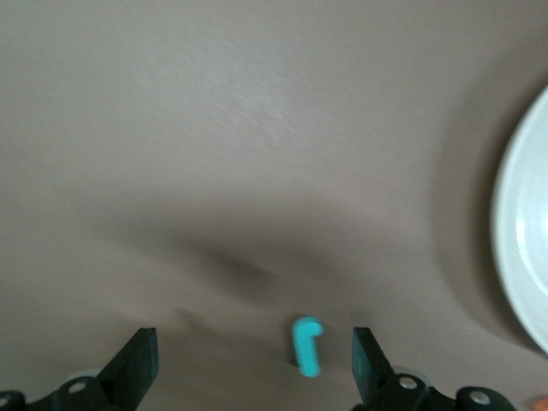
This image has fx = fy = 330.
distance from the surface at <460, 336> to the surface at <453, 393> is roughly 3.9 cm
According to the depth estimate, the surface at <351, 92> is 18.1 cm from the camera.
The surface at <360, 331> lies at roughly 14.2 cm from the camera.
